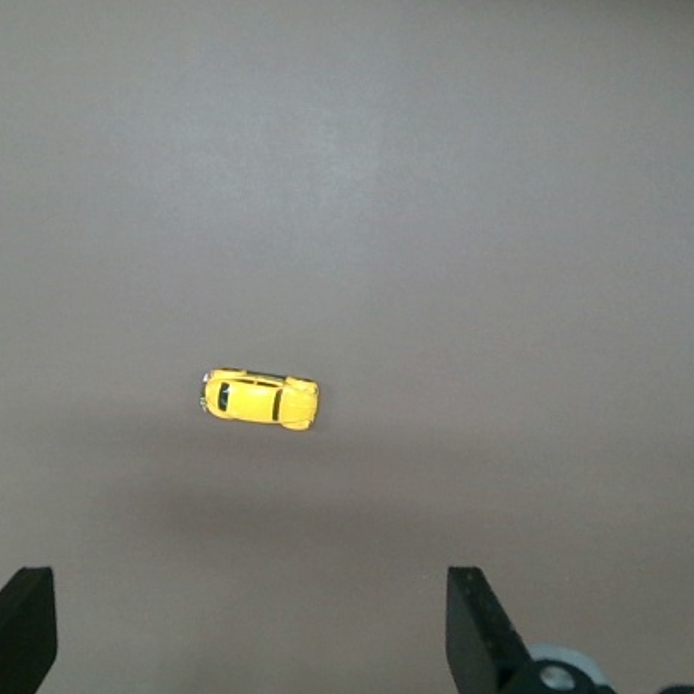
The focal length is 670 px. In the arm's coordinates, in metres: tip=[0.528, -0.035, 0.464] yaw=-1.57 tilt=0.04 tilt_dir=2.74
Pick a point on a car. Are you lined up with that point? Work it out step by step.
Car: at (261, 401)
Where the gripper would land: (291, 333)
Offset right in the image ~ -0.028 m
Offset up in the image ~ -0.058 m
Image right, in the arm's axes = (cos(yaw), sin(yaw)) = (cos(-1.57), sin(-1.57)) = (0.001, -1.000)
Image up, in the arm's axes = (-sin(yaw), cos(yaw)) = (1.000, 0.001)
Move = offset right * image right + offset up * image up = -0.028 * (0.001, -1.000) + (-0.058) * (1.000, 0.001) = (-0.058, 0.028) m
New position = tip + move = (0.528, -0.035) + (-0.058, 0.028) = (0.470, -0.007) m
Length of the move = sqrt((-0.058)**2 + 0.028**2) = 0.064 m
Lined up (within 0.02 m)? 0.064 >= 0.02, so no
